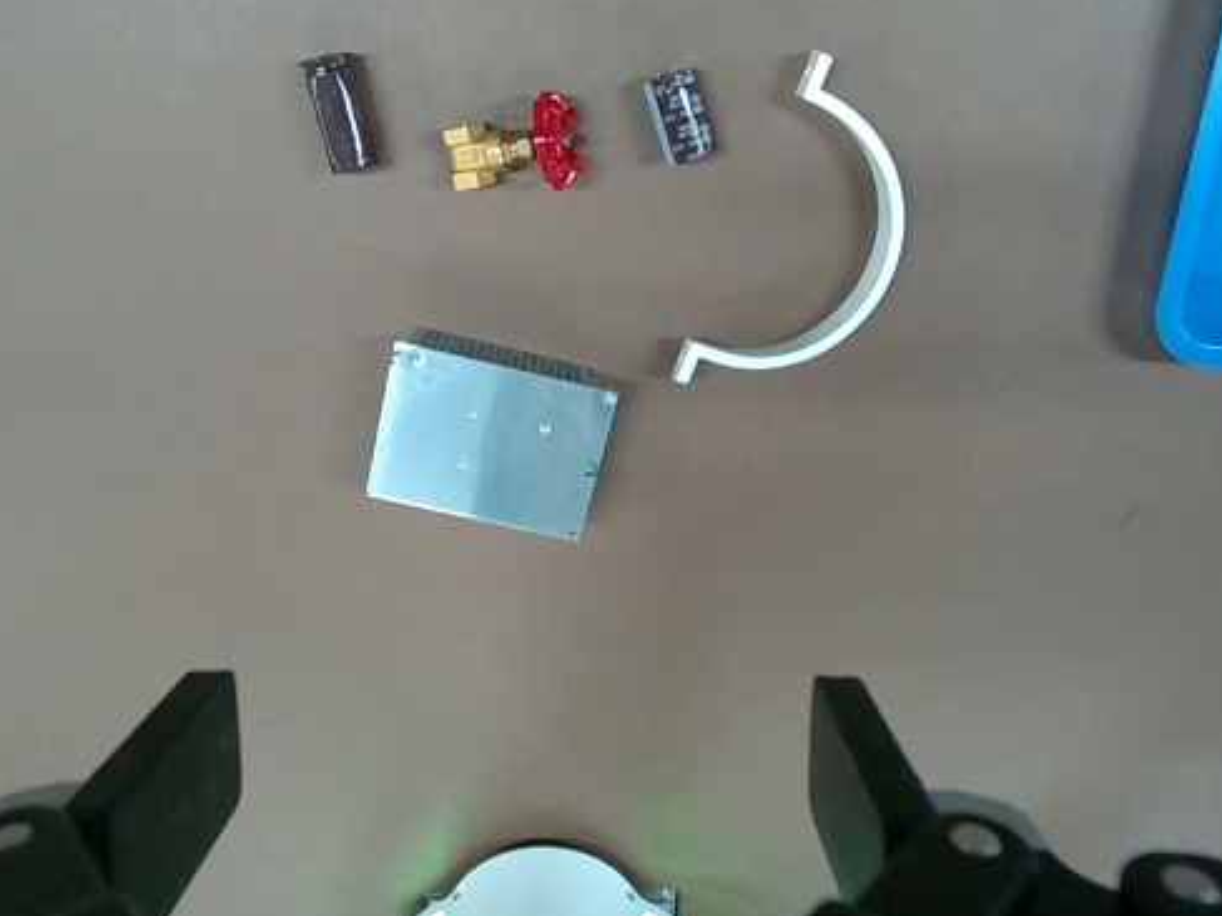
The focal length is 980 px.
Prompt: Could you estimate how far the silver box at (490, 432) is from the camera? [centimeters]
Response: Around 56.1 cm.

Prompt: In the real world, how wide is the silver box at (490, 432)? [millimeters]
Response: Around 128 mm.

